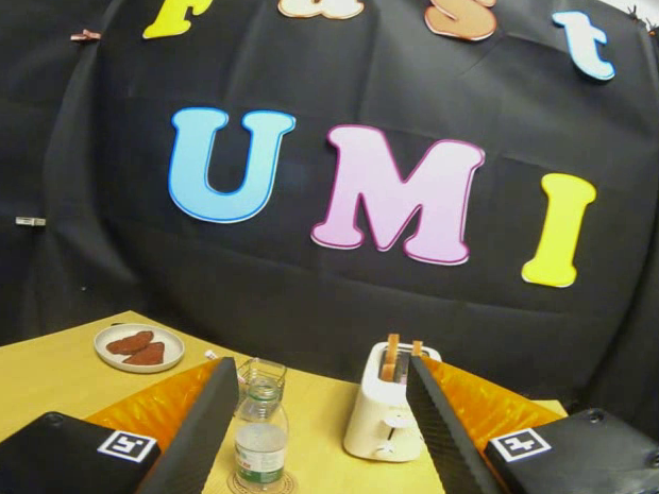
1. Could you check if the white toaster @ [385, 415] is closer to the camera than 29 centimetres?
No.
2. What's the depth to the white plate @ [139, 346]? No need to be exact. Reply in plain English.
Close to 64 centimetres.
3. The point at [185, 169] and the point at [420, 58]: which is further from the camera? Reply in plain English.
It would be the point at [185, 169].
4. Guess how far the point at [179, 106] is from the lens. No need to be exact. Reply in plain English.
Looks like 80 centimetres.
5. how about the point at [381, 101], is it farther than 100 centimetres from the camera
No.
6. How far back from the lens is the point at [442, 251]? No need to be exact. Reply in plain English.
The camera is 71 centimetres from the point at [442, 251].
